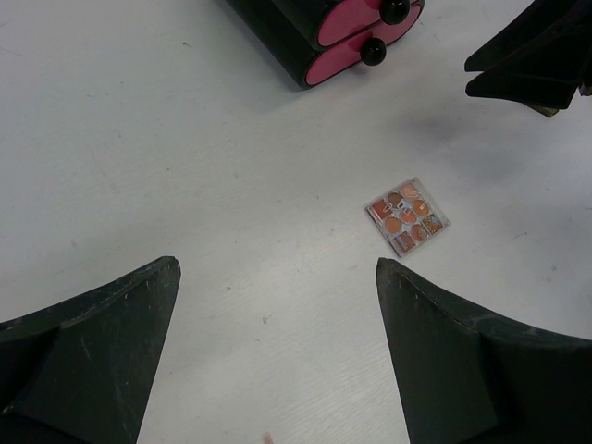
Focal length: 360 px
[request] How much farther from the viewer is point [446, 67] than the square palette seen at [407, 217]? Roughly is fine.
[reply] 8cm
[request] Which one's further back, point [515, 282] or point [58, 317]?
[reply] Point [515, 282]
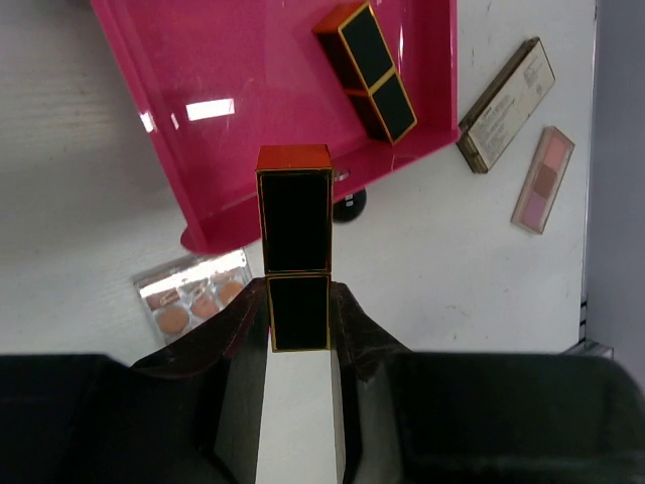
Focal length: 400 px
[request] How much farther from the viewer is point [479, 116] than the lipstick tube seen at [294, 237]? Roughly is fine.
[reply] 22cm
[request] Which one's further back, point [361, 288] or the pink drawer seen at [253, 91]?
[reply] Point [361, 288]
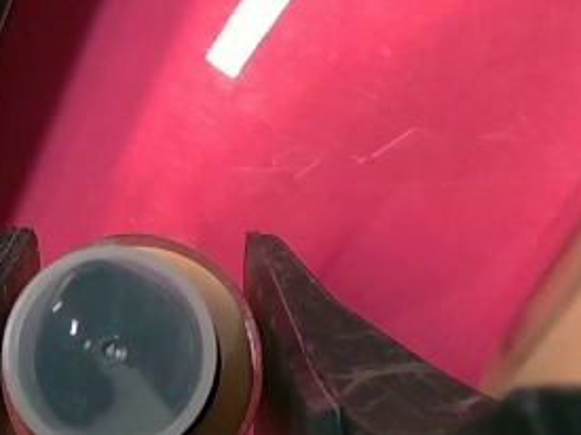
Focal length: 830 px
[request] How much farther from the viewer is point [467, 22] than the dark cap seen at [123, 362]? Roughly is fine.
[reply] 7cm
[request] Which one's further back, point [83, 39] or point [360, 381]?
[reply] Point [83, 39]
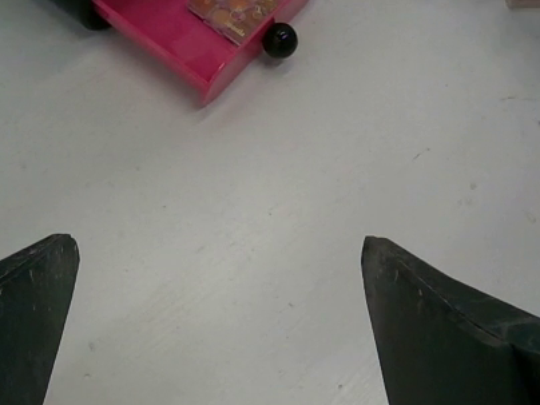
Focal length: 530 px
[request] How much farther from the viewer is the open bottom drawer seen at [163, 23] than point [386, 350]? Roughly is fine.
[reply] 33cm
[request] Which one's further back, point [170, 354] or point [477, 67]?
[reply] Point [477, 67]
